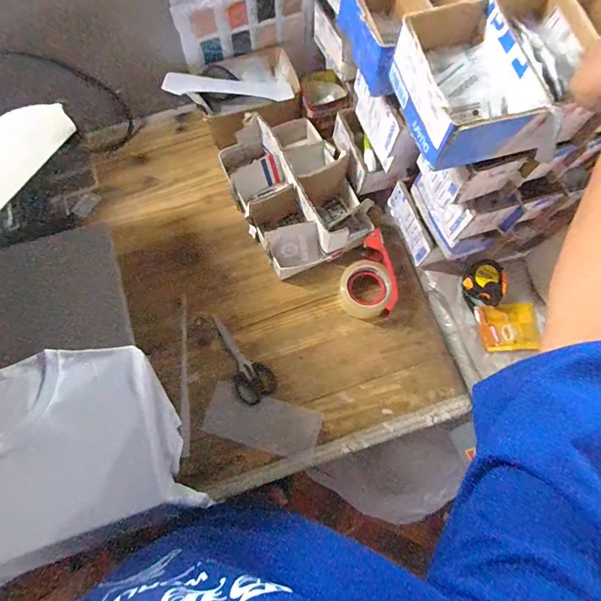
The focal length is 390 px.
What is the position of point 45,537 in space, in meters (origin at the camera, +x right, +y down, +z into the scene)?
(-0.347, 0.322, 0.524)

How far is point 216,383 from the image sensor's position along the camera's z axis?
70.8cm

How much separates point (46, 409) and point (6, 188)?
338 mm

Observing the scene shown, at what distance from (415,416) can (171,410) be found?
17.26 inches

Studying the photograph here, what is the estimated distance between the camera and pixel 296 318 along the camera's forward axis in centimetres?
74.5

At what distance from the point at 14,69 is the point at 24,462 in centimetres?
68.9

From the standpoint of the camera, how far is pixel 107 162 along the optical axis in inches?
34.49

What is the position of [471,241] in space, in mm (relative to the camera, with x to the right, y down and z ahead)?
(276, -94, 620)

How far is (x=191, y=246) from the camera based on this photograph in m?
0.813

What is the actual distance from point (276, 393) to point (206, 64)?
716 millimetres

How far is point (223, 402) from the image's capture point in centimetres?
69.9

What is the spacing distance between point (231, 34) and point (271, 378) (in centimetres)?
70.2

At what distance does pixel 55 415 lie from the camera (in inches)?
22.20

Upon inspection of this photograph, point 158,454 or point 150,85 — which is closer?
point 158,454

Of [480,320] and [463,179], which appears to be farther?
[480,320]

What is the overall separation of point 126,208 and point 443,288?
2.221 feet

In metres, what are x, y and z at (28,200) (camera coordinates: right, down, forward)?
(-0.536, -0.197, 0.760)

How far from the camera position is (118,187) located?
33.75 inches

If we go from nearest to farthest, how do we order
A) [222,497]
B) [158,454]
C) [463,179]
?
1. [463,179]
2. [158,454]
3. [222,497]

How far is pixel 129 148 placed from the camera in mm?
894

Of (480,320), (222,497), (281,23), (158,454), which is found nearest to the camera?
(158,454)

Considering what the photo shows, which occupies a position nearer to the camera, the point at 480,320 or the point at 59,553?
the point at 59,553

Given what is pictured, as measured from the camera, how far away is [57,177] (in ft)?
2.663
